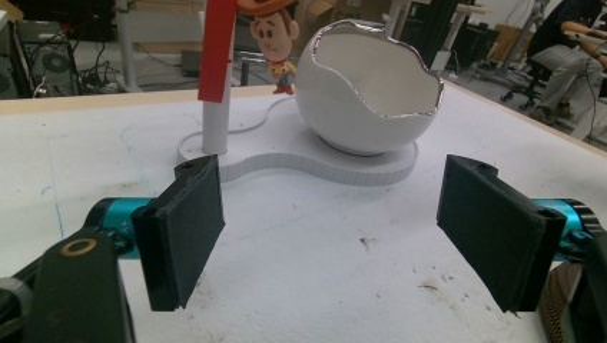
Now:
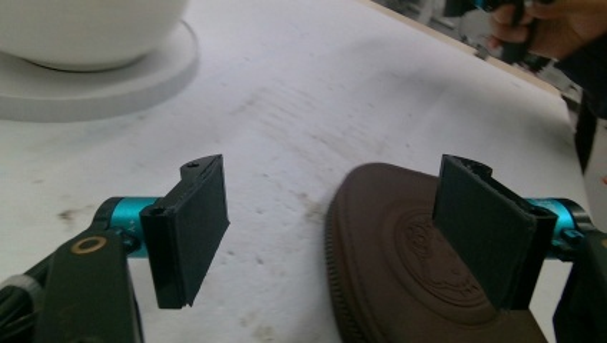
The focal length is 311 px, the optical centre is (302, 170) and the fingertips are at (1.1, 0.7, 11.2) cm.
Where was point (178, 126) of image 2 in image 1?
[410, 201]
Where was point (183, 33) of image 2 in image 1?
[411, 146]
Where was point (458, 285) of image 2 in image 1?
out of view
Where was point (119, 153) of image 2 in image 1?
[381, 210]
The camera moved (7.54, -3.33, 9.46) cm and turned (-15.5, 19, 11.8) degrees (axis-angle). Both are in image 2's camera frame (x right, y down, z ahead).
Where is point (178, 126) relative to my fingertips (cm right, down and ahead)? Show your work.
In image 1: (410, 201)
Lens distortion: small
Without the rotation = (410, 201) rotated by (15.5, -19, -11.8) degrees = (299, 105)
Parallax in x = 299 − 178 = 121 px
Pixels from centre = 299 − 302 = -3 px
Depth = (focal length × move right − pixels from centre × move ahead) ÷ parallax = (311 × 7.54 − (-3) × 9.46) ÷ 121 = (2344.94 − (-28.38)) ÷ 121 = 2373.32 ÷ 121 = 19.6 cm
Right of the camera = (x − centre x) × depth ÷ focal length = (178 − 302) × 19.6 ÷ 311 = -7.8 cm
Down from the camera = (y − centre y) × depth ÷ focal length = (126 − 170) × 19.6 ÷ 311 = -2.8 cm
From the fingertips = (right, down, depth) − fingertips = (-7.8, -2.8, 19.6) − (1.1, 0.7, 11.2) = (-8.9, -3.5, 8.4) cm
Between the fingers? no
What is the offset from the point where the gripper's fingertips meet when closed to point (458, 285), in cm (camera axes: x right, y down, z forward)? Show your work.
In image 1: out of view, so can't triangulate
Depth ≈ 14.6 cm
Right of the camera = (x − centre x) × depth ÷ focal length = (458 − 302) × 14.6 ÷ 311 = 7.3 cm
Down from the camera = (y − centre y) × depth ÷ focal length = (285 − 170) × 14.6 ÷ 311 = 5.4 cm
From the fingertips = (right, down, depth) − fingertips = (7.3, 5.4, 14.6) − (1.1, 0.7, 11.2) = (6.2, 4.7, 3.4) cm
Between the fingers? no
